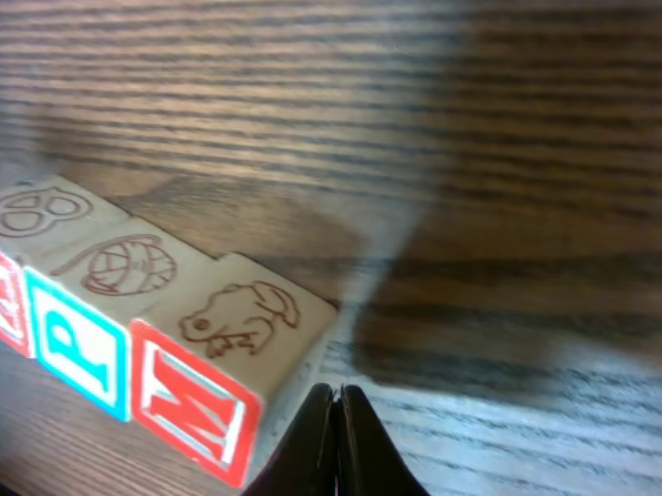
1. How distant is the spot at (455, 284) from the spot at (370, 387) (centimetres)? Number only.
3.6
2. How distant is the spot at (516, 138) from the spot at (613, 145) (centimetres)? Number only.
1.3
3. How distant is the spot at (15, 254) from the spot at (333, 335) (centimetres)? Number only.
7.0
